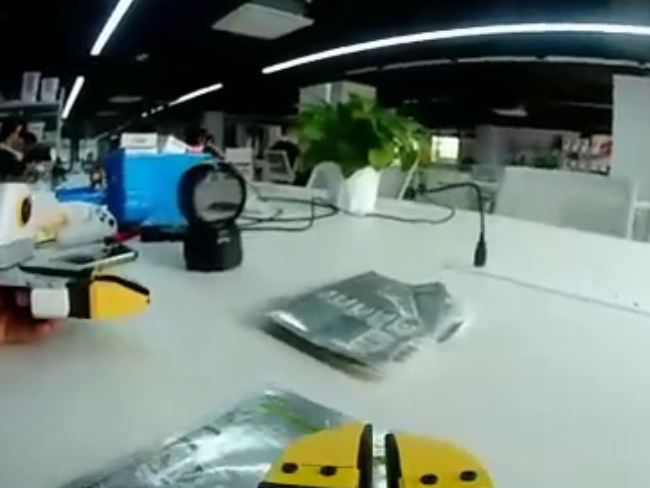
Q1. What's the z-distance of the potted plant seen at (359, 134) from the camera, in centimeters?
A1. 91.4 centimetres

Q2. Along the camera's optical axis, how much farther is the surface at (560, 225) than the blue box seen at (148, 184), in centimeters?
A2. 21.4 centimetres

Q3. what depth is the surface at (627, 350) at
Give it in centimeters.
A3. 24.4 centimetres

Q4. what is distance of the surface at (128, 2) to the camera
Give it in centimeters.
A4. 309.8 centimetres

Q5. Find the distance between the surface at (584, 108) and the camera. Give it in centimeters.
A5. 423.3 centimetres

